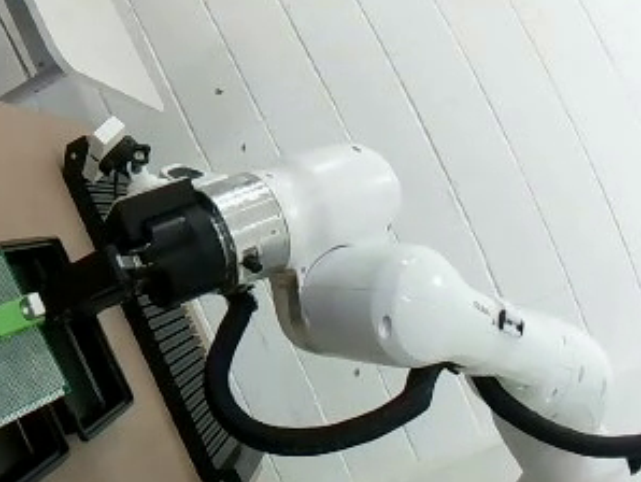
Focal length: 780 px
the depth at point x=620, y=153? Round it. Close to 2.0 metres.
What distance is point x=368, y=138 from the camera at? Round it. It's roughly 2.1 metres from the lens.
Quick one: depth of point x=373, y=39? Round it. Maybe 2.1 metres.
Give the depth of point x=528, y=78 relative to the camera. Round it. 2.1 metres.
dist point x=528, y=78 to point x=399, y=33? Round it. Around 0.4 metres.
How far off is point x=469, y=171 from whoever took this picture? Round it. 2.1 metres.
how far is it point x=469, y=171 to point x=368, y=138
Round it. roughly 0.3 metres
